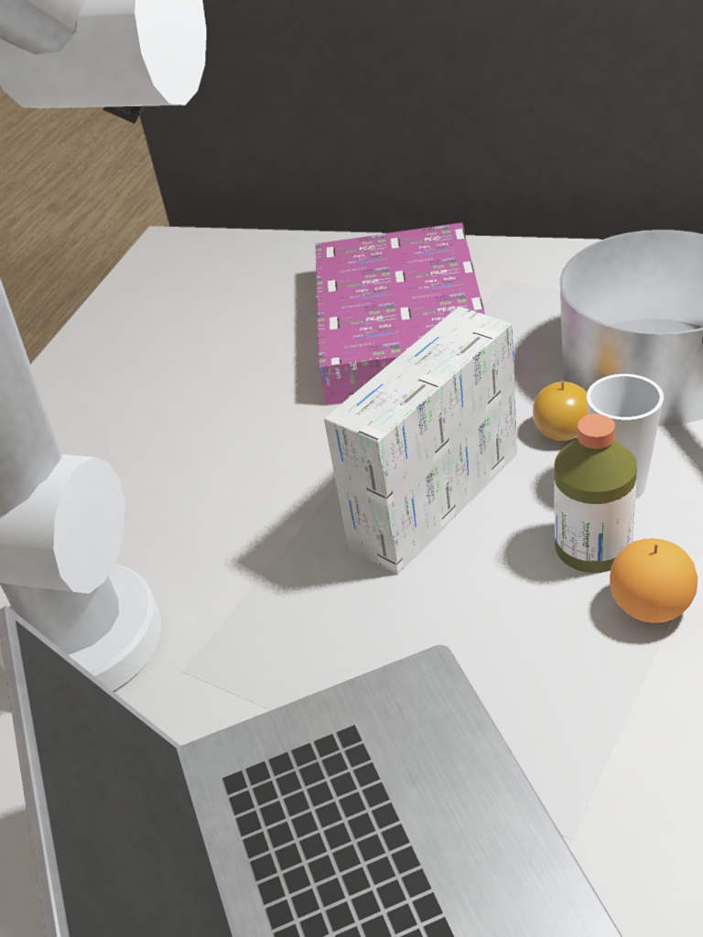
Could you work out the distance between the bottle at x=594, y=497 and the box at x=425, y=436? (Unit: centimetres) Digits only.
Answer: 15.3
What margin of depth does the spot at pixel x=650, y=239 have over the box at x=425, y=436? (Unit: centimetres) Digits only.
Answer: 23.0
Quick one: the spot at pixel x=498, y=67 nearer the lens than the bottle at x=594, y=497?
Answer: No
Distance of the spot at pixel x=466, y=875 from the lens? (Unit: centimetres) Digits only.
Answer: 72.7
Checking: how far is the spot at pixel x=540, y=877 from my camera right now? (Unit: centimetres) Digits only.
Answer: 71.9
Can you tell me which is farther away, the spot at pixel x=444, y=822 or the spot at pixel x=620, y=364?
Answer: spot at pixel x=620, y=364
